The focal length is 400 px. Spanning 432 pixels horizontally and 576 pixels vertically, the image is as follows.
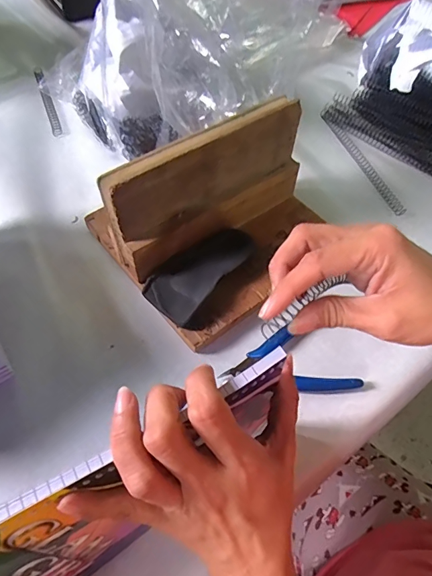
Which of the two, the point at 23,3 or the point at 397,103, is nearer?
the point at 397,103

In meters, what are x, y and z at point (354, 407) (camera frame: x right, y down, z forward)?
(0.122, 0.105, 0.355)

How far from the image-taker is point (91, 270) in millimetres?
427

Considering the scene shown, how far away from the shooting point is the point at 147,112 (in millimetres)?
466

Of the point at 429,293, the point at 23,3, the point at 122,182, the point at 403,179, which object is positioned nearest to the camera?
the point at 429,293

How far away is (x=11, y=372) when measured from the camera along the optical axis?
0.362m

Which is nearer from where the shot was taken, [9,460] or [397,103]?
[9,460]

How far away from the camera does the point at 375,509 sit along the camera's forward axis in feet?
1.451

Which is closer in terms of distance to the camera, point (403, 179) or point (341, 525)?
point (341, 525)

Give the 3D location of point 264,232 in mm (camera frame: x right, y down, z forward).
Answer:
(52, -59, 432)

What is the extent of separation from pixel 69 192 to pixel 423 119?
474 millimetres

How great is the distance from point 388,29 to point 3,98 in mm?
551

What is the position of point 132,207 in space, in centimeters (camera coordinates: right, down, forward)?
(-7.1, -6.8, 34.4)

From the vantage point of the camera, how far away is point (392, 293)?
22.4 centimetres

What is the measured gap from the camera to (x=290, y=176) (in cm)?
44.0

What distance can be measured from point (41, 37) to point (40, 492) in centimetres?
69.1

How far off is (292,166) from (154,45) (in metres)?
0.195

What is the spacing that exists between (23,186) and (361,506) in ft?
1.774

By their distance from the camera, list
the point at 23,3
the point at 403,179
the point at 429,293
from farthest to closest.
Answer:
the point at 23,3 → the point at 403,179 → the point at 429,293

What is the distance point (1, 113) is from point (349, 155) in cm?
47.9

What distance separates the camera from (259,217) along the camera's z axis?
44.3cm

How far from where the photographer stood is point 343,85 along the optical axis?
0.615 m

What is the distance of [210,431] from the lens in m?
0.194
